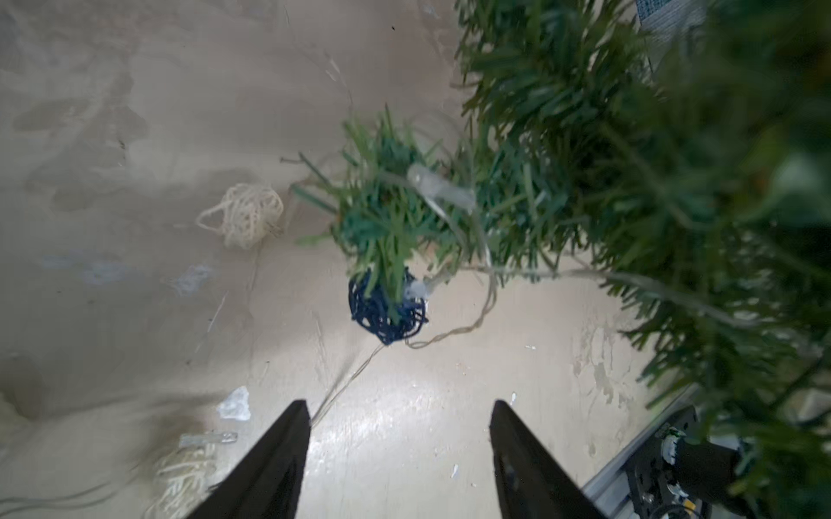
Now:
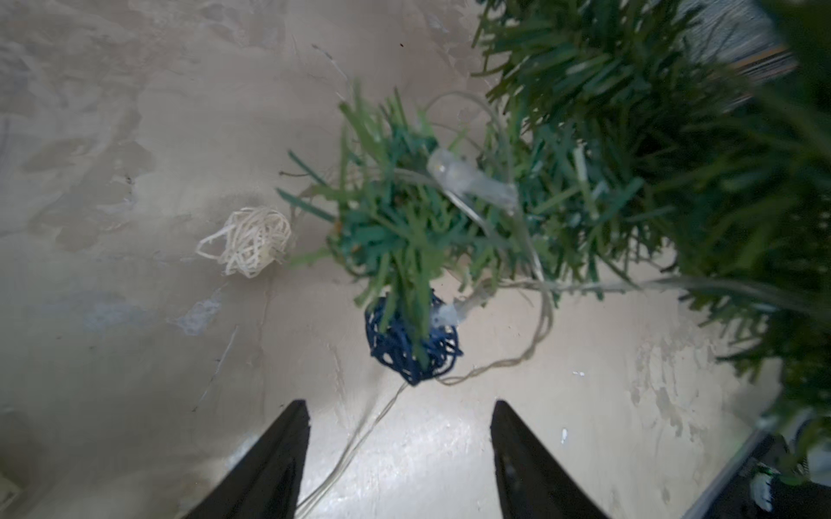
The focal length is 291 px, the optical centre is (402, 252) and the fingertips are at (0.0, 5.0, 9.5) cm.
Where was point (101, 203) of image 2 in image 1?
[95, 166]
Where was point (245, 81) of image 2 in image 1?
[238, 54]
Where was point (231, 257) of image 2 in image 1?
[229, 230]
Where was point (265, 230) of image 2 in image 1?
[260, 206]
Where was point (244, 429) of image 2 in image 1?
[233, 379]
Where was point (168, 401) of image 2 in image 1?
[164, 353]
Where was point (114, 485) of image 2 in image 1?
[115, 422]
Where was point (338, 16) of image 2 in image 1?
out of view
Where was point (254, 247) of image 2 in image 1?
[250, 221]
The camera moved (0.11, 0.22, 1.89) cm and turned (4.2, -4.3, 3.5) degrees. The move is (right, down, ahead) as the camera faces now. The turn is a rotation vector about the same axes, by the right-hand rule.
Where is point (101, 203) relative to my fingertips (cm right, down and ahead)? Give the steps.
In image 1: (95, 166)
Lens distortion: small
Corrected for the turn = (95, 166) rotated by (-4.2, 4.3, -3.5) degrees = (138, 210)
Parallax in x = 138 - 101 = 37 px
Pixels from centre = 138 - 402 = -264 px
Depth = (focal length * move right - pixels from centre * move ahead) / parallax = (291 * 0.11 - (-264) * 1.89) / 37 = (32.01 - (-498.96)) / 37 = 530.97 / 37 = 14.4 cm
Right of the camera = (x - centre x) * depth / focal length = (101 - 402) * 14.4 / 291 = -14.9 cm
Down from the camera = (y - centre y) * depth / focal length = (203 - 252) * 14.4 / 291 = -2.4 cm
Offset = (right, down, depth) - fingertips = (-14.9, -2.4, 14.4) - (0.0, 5.0, 9.5) = (-14.9, -7.4, 4.9) cm
Would the fingertips close on that exact spot? no
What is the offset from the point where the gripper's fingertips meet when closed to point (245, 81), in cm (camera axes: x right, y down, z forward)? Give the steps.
In image 1: (238, 54)
Lens distortion: small
Corrected for the turn = (238, 54) rotated by (-4.2, 4.3, -3.5) degrees = (262, 99)
Parallax in y = 99 - 81 = 18 px
Pixels from centre = 99 - 252 = -153 px
Depth = (focal length * move down - pixels from centre * move ahead) / parallax = (291 * 0.22 - (-153) * 1.89) / 18 = (64.02 - (-289.17)) / 18 = 353.19 / 18 = 19.6 cm
Right of the camera ≈ -10.5 cm
Down from the camera ≈ -10.8 cm
Offset = (right, down, depth) - fingertips = (-10.5, -10.8, 19.6) - (0.0, 5.0, 9.5) = (-10.5, -15.8, 10.1) cm
Would the fingertips close on that exact spot? no
